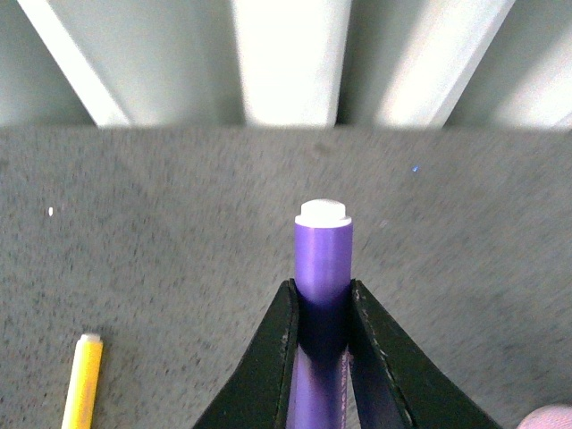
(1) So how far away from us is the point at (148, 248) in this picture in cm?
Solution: I'd say 27.3 cm.
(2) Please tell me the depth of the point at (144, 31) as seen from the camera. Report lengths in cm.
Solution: I'd estimate 25.5 cm.
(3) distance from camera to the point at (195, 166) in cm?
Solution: Looks like 31.2 cm.
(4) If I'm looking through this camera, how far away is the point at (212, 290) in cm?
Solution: Estimated at 25.9 cm.
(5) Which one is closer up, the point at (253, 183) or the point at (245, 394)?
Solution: The nearer one is the point at (245, 394).
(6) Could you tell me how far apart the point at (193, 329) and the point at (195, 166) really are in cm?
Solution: Looks like 14.0 cm.
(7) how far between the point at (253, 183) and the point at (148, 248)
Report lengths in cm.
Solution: Close to 9.9 cm.
